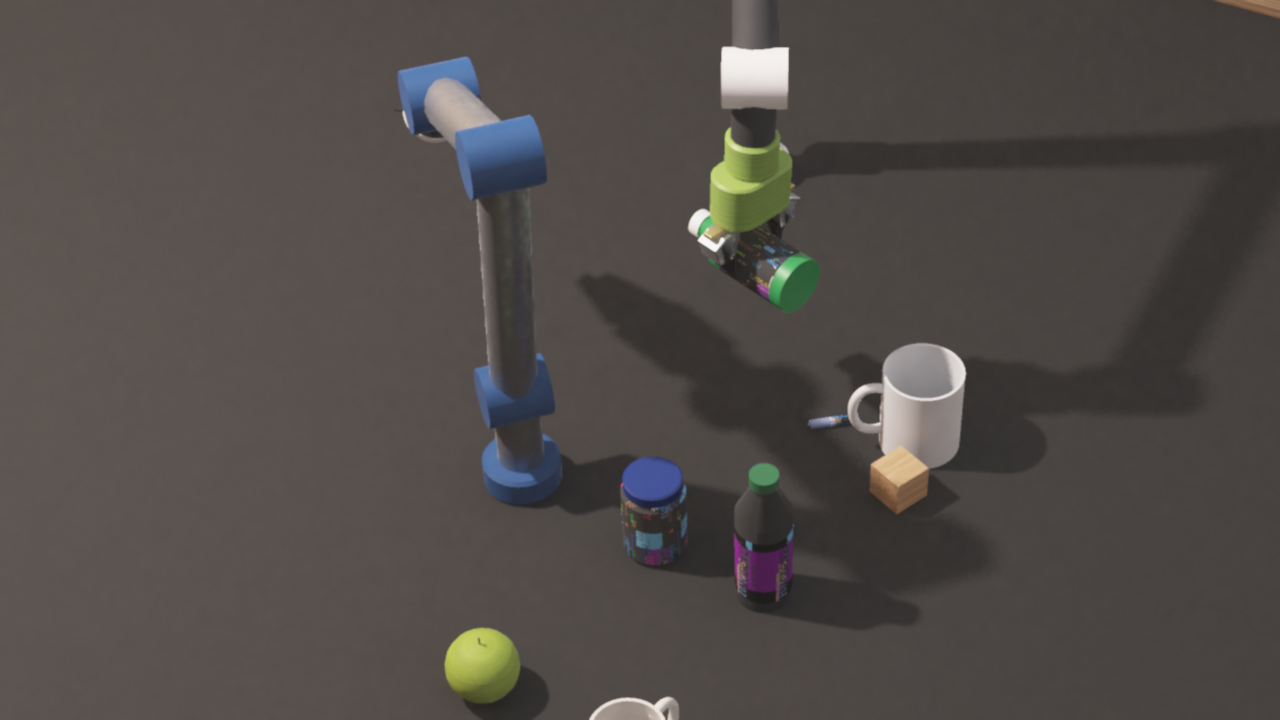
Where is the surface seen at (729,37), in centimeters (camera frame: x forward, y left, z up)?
(304.8, -12.1, 43.6)

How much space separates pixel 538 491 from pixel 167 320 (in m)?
0.548

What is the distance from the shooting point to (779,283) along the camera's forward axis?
2339 millimetres

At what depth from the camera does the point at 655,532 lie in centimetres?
233.0

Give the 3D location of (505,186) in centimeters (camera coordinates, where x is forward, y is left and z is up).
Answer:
(208.1, 12.4, 16.0)

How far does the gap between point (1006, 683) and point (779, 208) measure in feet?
1.762

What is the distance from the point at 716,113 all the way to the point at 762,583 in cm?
84.2

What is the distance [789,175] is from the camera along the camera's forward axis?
233.1 centimetres

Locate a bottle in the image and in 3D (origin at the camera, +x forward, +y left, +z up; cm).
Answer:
[763, 543], at (224.7, -12.3, -18.3)

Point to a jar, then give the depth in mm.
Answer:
(654,511), 2311 mm

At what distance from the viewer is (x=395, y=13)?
3116 millimetres

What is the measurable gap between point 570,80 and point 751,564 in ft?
3.095

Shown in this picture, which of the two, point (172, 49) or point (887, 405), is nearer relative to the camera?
point (887, 405)

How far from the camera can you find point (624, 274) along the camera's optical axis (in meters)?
2.708

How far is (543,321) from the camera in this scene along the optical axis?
2.653m

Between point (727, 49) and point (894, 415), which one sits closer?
point (727, 49)

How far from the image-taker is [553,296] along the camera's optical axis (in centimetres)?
268.4

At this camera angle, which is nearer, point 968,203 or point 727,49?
point 727,49

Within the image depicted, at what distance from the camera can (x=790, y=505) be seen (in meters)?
2.253
